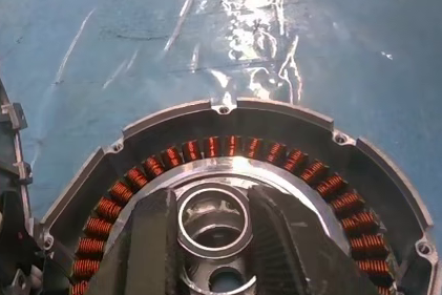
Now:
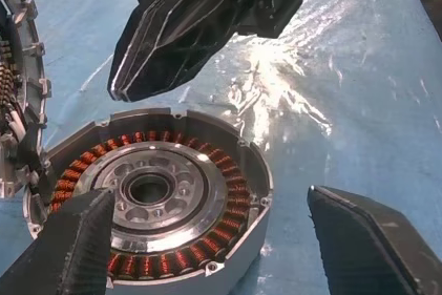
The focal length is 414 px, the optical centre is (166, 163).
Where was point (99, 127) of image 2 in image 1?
[110, 154]
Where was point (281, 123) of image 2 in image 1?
[342, 74]
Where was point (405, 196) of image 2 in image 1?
out of view
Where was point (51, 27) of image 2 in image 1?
out of view
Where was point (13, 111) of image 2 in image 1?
out of view
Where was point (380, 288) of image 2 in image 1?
on the gripper
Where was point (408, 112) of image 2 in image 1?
out of view
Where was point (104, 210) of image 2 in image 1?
on the gripper
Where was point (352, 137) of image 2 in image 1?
out of view
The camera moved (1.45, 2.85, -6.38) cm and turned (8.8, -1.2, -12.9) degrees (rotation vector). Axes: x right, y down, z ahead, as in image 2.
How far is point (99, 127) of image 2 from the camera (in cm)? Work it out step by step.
Match in image 1: (110, 154)
Lens distortion: small
Corrected for the turn = (110, 154) rotated by (-8.8, 1.2, 12.9) degrees = (115, 206)
Parallax in y = 206 − 127 = 79 px
Pixels from centre = 206 − 163 = 43 px
Depth = (focal length × move down − pixels from centre × move ahead) ÷ parallax = (414 × 2.85 − 43 × (-6.38)) ÷ 79 = (1179.9 − (-274.34)) ÷ 79 = 1454.24 ÷ 79 = 18.4 cm
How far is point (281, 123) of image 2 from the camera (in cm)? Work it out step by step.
Match in image 1: (342, 74)
Lens distortion: small
Corrected for the turn = (342, 74) rotated by (-8.8, 1.2, 12.9) degrees = (358, 180)
Parallax in x = 358 − 281 = 77 px
Pixels from centre = 358 − 166 = 192 px
Depth = (focal length × move right − pixels from centre × move ahead) ÷ parallax = (414 × 1.45 − 192 × (-6.38)) ÷ 77 = (600.3 − (-1224.96)) ÷ 77 = 1825.26 ÷ 77 = 23.7 cm
